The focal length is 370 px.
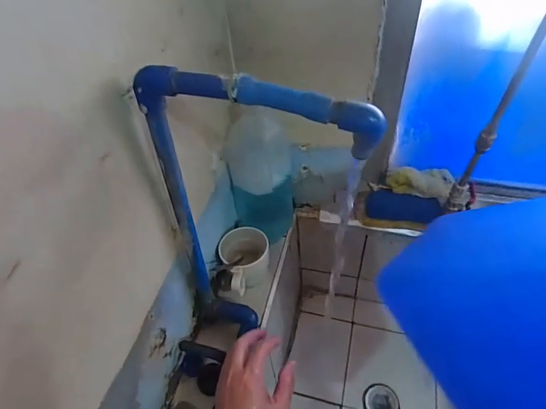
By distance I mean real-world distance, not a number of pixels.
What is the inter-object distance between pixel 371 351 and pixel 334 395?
0.440 ft

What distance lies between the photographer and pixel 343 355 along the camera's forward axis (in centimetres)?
88.5

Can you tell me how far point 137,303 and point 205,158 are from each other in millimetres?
231

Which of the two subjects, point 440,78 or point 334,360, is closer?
point 440,78

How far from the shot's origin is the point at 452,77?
64.2 centimetres

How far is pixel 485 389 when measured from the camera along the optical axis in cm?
41.7

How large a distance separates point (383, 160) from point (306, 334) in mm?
455

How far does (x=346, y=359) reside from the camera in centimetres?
88.0

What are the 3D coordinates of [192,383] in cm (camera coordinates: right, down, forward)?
(-12.7, 28.4, 59.1)

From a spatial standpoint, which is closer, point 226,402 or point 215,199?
point 226,402

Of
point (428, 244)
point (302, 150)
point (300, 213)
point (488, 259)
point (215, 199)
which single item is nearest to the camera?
point (488, 259)

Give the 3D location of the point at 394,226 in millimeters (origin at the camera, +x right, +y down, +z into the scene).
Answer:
(257, 47, 778)

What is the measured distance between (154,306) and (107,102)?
10.24 inches

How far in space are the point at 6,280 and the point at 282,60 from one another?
0.49 meters

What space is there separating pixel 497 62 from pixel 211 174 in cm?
51.7

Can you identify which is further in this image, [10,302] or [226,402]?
[226,402]

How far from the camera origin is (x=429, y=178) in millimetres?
757

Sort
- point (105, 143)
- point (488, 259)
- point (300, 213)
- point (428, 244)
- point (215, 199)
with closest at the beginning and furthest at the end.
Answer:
point (105, 143) < point (488, 259) < point (428, 244) < point (215, 199) < point (300, 213)

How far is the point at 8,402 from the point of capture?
0.28 meters

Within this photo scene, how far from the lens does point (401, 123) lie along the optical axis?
27.93 inches

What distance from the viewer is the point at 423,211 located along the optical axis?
29.88 inches

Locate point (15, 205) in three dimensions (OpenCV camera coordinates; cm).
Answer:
(-18.6, 0.1, 27.3)

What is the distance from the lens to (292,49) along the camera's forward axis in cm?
60.4
